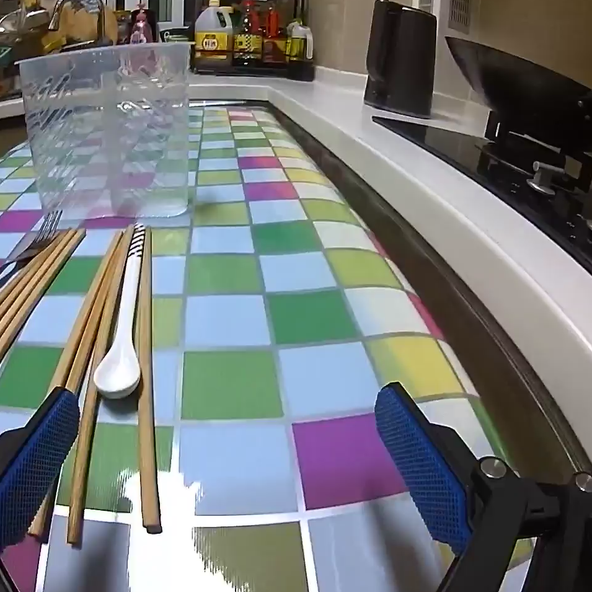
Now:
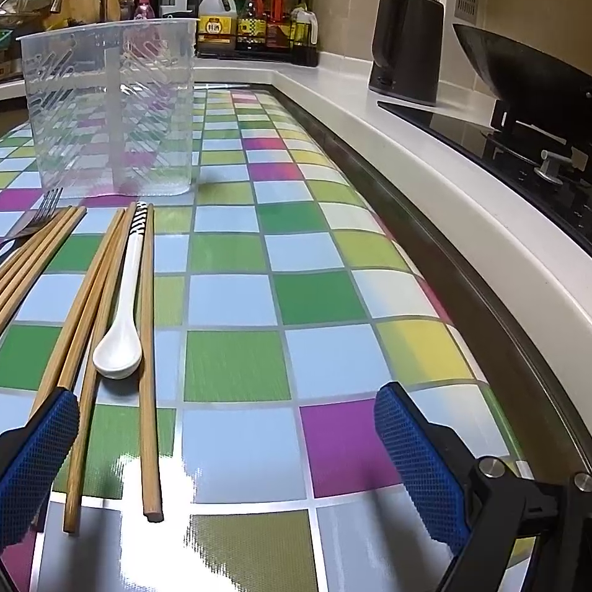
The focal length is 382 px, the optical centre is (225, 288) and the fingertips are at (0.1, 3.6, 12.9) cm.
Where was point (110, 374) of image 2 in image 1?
[110, 394]
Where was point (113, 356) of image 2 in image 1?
[112, 376]
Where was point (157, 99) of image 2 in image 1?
[154, 119]
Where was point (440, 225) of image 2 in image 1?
[432, 241]
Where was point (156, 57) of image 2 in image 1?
[153, 77]
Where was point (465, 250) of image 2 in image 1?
[457, 266]
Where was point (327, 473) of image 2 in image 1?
[318, 486]
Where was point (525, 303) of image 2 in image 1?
[516, 318]
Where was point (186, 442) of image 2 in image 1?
[183, 458]
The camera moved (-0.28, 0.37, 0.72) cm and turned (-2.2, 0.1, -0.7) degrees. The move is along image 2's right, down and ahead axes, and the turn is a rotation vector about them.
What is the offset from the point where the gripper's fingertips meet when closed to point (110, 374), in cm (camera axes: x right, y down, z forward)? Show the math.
Match in image 1: (110, 394)
Lens distortion: small
Corrected for the turn = (110, 394) rotated by (2.2, -0.1, 0.7) degrees = (109, 377)
Parallax in y = 377 - 374 = 3 px, too small to triangulate
Estimated depth ~ 15.6 cm
Right of the camera ~ -4.9 cm
Down from the camera ~ 3.7 cm
Offset = (right, down, depth) - fingertips = (-4.9, 3.7, 15.6) - (0.1, 3.6, 12.9) = (-5.0, 0.1, 2.7) cm
Between the fingers? no
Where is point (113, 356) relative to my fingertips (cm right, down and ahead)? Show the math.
Match in image 1: (112, 376)
Lens distortion: small
Corrected for the turn = (112, 376) rotated by (2.2, -0.1, 0.7) degrees = (111, 359)
Parallax in y = 359 - 356 = 3 px, too small to triangulate
Estimated depth ~ 16.3 cm
Right of the camera ~ -5.0 cm
Down from the camera ~ 3.0 cm
Offset = (right, down, depth) - fingertips = (-5.0, 3.0, 16.3) - (0.1, 3.6, 12.9) = (-5.1, -0.6, 3.4) cm
Between the fingers? no
